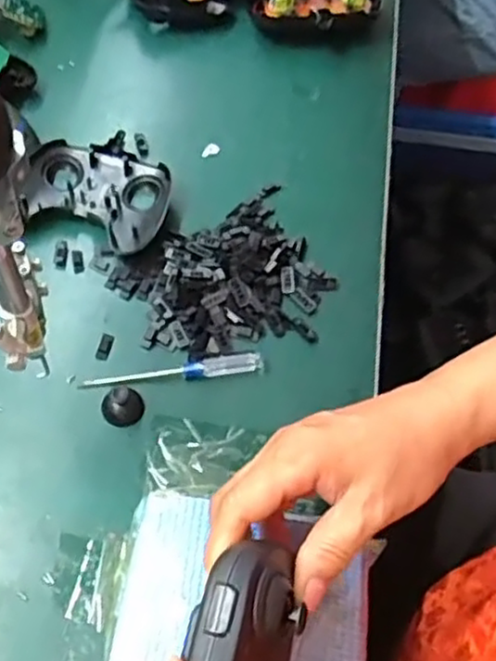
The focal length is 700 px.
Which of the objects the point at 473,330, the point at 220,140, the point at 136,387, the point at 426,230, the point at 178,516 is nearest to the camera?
the point at 178,516

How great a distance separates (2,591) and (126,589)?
0.071 metres

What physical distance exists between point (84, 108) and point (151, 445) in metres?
0.335

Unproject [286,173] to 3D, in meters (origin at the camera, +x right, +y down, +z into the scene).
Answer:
(0.028, -0.126, 0.586)

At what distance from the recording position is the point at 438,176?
3.919 ft

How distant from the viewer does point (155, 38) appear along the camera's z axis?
66.7 centimetres

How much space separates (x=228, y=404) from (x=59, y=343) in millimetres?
126

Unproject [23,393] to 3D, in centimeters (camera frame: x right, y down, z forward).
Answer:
(-14.7, 4.2, 43.9)

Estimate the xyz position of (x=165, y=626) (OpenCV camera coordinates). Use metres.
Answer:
(-0.044, 0.154, 0.351)

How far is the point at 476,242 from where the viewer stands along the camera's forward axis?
107.4 cm

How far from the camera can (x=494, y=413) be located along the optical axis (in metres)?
0.336

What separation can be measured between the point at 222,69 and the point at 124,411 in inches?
13.54

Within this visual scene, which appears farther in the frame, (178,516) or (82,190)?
(82,190)

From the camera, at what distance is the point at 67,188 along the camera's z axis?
54.2 centimetres

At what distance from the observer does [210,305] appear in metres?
0.480

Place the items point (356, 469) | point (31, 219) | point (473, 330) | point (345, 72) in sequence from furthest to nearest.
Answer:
1. point (473, 330)
2. point (345, 72)
3. point (31, 219)
4. point (356, 469)

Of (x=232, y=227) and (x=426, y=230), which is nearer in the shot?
(x=232, y=227)

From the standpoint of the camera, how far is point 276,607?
28.0 centimetres

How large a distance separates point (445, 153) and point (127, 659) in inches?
40.87

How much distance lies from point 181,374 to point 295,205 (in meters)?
0.183

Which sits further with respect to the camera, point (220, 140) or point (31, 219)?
point (220, 140)

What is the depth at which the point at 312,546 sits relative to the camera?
1.036ft

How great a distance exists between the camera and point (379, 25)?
665 millimetres
